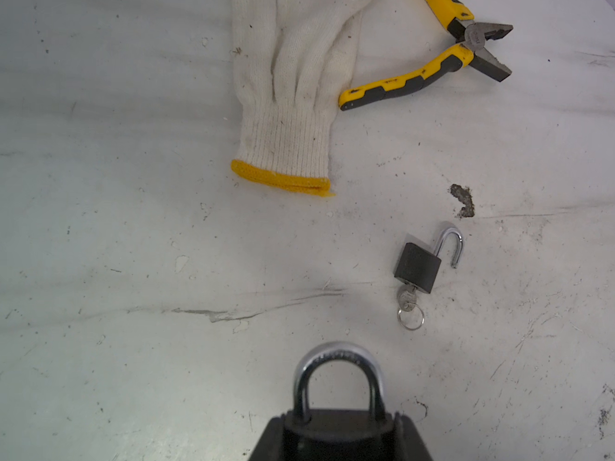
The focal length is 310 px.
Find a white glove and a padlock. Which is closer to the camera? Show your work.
White glove: at (294, 23), depth ≈ 21.8 cm
Padlock: at (338, 444), depth ≈ 8.0 cm
Depths: 8.0 < 21.8
Closer: padlock
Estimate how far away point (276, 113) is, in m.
0.219
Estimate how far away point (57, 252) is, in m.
0.187
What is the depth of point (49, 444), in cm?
18.2
